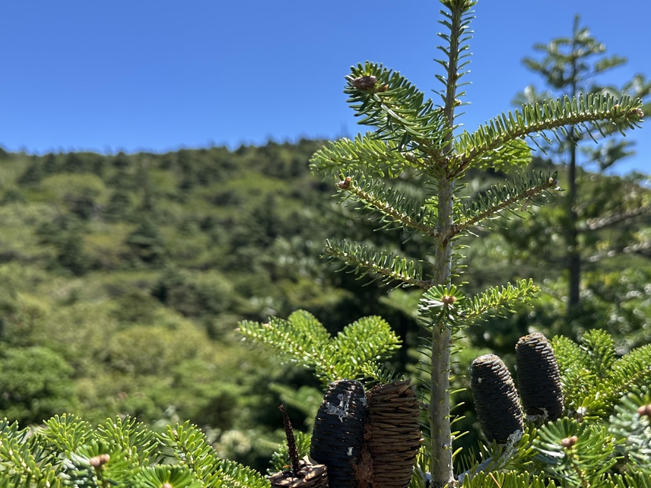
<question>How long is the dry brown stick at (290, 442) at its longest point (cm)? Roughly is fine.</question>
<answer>4 cm.</answer>
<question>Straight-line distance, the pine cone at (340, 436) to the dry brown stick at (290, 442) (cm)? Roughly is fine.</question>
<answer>3 cm.</answer>
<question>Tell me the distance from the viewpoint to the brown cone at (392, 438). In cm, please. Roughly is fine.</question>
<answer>30 cm.</answer>
